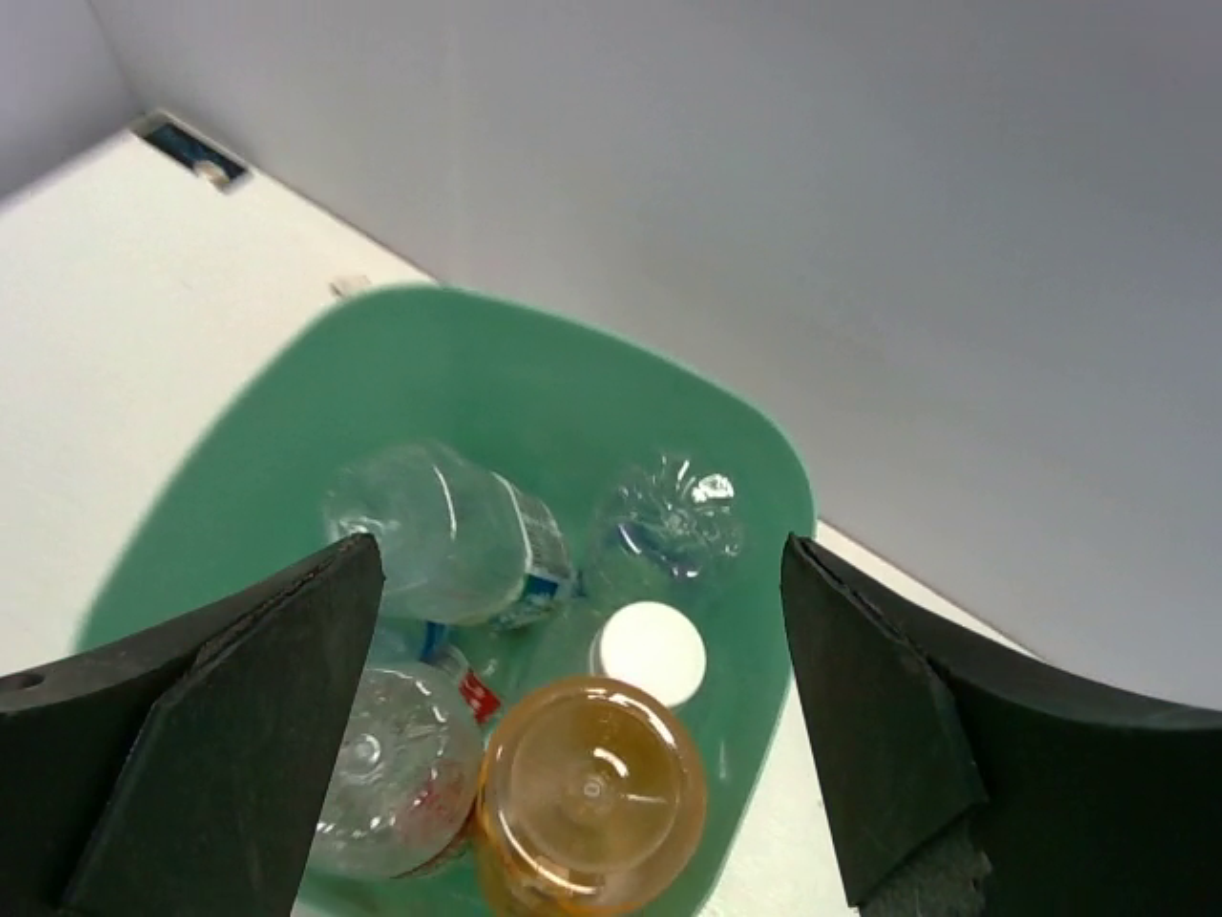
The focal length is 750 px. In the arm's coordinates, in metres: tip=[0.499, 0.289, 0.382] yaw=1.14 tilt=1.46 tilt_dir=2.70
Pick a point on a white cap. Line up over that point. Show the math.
White cap: at (646, 648)
Spot straight below the gripper: (552, 691)
Error right in the picture ≈ 0.034 m
Error up in the picture ≈ 0.026 m
Picture right, in the arm's axes = (cos(yaw), sin(yaw)) = (cos(1.14), sin(1.14)) = (0.418, 0.909)
Picture up, in the arm's axes = (-sin(yaw), cos(yaw)) = (-0.909, 0.418)
Move = error right × picture right + error up × picture up = 0.034 × (0.418, 0.909) + 0.026 × (-0.909, 0.418) = (-0.009, 0.042) m
Target = tip + move = (0.499, 0.289) + (-0.009, 0.042) = (0.490, 0.331) m
Distance to move = √((-0.009)² + 0.042²) = 0.043 m
Lined up before moving (within 0.02 m)? 0.043 ≥ 0.02, so no
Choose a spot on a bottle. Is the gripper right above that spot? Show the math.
Bottle: at (592, 801)
Spot straight below the gripper: (552, 691)
Error right in the picture ≈ 0.013 m
Error up in the picture ≈ -0.031 m
Picture right, in the arm's axes = (cos(yaw), sin(yaw)) = (cos(1.14), sin(1.14)) = (0.418, 0.909)
Picture up, in the arm's axes = (-sin(yaw), cos(yaw)) = (-0.909, 0.418)
Move = error right × picture right + error up × picture up = 0.013 × (0.418, 0.909) + (-0.031) × (-0.909, 0.418) = (0.034, -0.001) m
Target = tip + move = (0.499, 0.289) + (0.034, -0.001) = (0.533, 0.288) m
Distance to move = √(0.034² + (-0.001)²) = 0.034 m
Lined up (within 0.02 m)? 0.034 ≥ 0.02, so no
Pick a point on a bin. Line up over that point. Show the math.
Bin: at (554, 402)
Spot straight below the gripper: (552, 691)
Error right in the picture ≈ -0.004 m
Error up in the picture ≈ 0.137 m
Picture right, in the arm's axes = (cos(yaw), sin(yaw)) = (cos(1.14), sin(1.14)) = (0.418, 0.909)
Picture up, in the arm's axes = (-sin(yaw), cos(yaw)) = (-0.909, 0.418)
Move = error right × picture right + error up × picture up = -0.004 × (0.418, 0.909) + 0.137 × (-0.909, 0.418) = (-0.126, 0.054) m
Target = tip + move = (0.499, 0.289) + (-0.126, 0.054) = (0.373, 0.343) m
Distance to move = √((-0.126)² + 0.054²) = 0.137 m
Lined up before moving (within 0.02 m)? 0.137 ≥ 0.02, so no
